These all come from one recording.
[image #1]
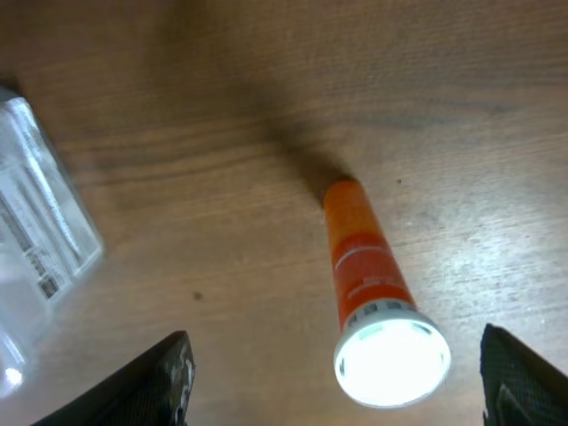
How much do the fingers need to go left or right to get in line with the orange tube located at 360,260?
Centering the tool tip on the orange tube located at 360,260 calls for a sideways translation of 1.4 centimetres to the right.

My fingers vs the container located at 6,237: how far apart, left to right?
Taken left-right from the claw, the container located at 6,237 is located 13.7 centimetres to the left.

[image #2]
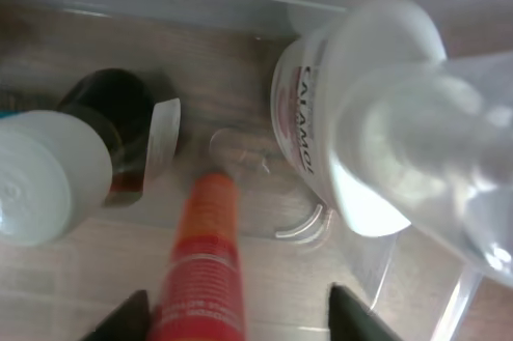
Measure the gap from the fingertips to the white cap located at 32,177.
The distance separating the white cap located at 32,177 from the fingertips is 6.0 centimetres.

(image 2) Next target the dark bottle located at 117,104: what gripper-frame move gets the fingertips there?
The three-part move needed to put the fingertips on the dark bottle located at 117,104 is 3.5 centimetres to the left, 5.0 centimetres up and 3.8 centimetres forward.

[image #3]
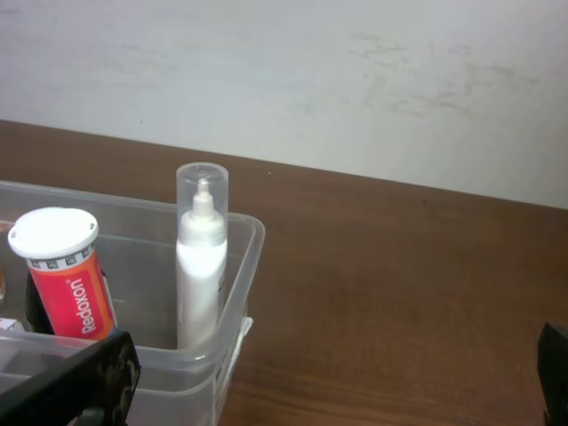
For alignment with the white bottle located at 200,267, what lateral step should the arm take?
To be in line with the white bottle located at 200,267, the fingertips should slide 7.5 centimetres to the left.

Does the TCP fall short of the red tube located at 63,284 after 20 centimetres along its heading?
no

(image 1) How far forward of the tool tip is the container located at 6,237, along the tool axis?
Projected onto the approach axis, the distance from the fingertips to the container located at 6,237 comes to 7.2 centimetres.

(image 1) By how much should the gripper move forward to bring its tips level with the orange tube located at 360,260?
Along the tool axis, the orange tube located at 360,260 sits beyond the tool tip by 5.3 centimetres.

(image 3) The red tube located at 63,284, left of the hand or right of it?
The lateral correction needed for the red tube located at 63,284 is to the left.

